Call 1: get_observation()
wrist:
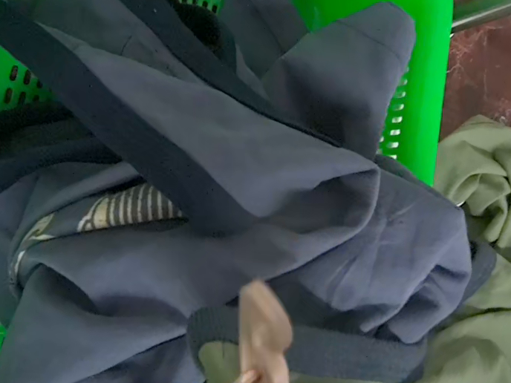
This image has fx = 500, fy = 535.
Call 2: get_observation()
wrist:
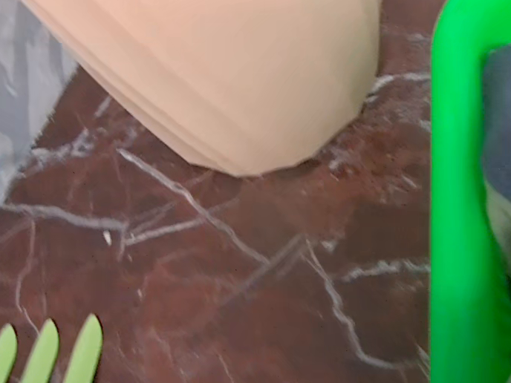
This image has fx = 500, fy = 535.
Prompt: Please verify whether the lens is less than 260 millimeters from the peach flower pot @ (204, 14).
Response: yep

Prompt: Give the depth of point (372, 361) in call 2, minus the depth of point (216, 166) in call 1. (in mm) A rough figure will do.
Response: 39

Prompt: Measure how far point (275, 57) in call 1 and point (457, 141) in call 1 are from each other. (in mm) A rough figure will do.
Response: 146

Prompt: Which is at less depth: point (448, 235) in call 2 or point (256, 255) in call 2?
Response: point (448, 235) in call 2

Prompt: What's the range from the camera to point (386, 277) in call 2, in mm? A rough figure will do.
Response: 247

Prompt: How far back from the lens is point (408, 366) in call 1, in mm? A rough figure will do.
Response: 227

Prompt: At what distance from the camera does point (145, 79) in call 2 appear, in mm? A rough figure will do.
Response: 215

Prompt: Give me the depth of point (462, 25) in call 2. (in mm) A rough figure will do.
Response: 184

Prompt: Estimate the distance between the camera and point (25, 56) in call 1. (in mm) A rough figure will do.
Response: 216

